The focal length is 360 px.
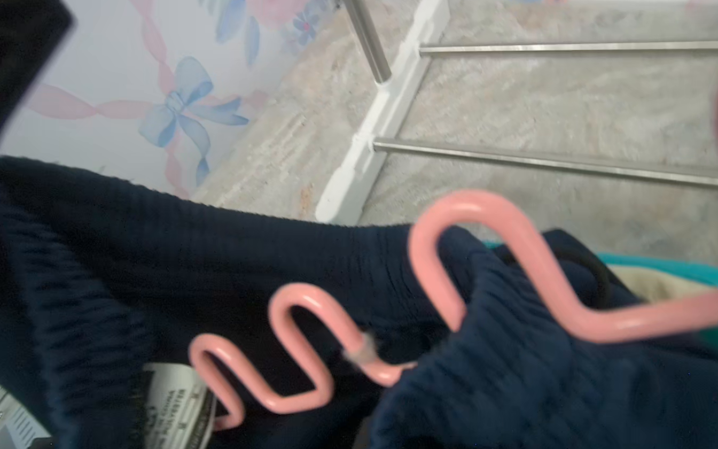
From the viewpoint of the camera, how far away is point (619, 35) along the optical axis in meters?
0.433

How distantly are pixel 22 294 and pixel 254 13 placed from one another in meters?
0.654

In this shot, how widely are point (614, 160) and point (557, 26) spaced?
23.0 centimetres

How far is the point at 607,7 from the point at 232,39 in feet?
1.900

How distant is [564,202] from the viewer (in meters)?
0.359

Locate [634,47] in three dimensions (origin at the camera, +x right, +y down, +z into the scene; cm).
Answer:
(33.8, -20.1, 40.9)

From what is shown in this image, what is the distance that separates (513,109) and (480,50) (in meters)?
0.116

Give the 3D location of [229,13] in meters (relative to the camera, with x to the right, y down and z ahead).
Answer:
(-0.208, -0.322, 0.627)

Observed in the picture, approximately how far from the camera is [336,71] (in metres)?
0.612

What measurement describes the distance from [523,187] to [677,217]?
5.66 inches

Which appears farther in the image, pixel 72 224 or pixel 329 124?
pixel 329 124

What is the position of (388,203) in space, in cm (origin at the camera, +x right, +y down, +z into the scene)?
(3.8, -2.3, 44.4)

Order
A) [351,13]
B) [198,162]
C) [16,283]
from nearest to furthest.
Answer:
[16,283] → [351,13] → [198,162]

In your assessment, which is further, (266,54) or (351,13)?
(266,54)

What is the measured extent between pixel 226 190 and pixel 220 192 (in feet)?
0.036

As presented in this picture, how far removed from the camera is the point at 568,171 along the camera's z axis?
37.1 cm

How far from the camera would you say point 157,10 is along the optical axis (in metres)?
0.551

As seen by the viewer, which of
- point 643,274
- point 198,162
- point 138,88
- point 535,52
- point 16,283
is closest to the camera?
point 16,283

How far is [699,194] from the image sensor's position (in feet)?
1.019

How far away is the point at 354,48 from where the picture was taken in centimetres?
62.4

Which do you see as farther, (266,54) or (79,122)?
(266,54)

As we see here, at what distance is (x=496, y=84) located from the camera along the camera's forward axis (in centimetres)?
46.9

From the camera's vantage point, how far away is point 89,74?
0.515m
